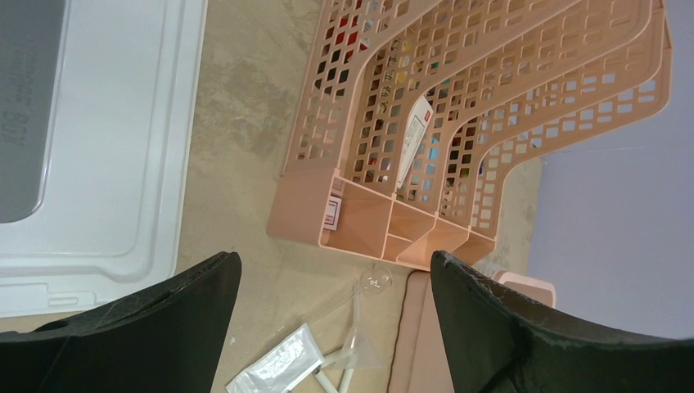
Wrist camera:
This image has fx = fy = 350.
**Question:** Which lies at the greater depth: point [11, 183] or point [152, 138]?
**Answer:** Point [152, 138]

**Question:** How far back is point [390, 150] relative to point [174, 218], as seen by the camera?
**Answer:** Around 9.1 cm

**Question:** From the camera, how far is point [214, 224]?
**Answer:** Around 32.3 cm

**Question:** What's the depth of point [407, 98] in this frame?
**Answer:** Around 37.8 cm

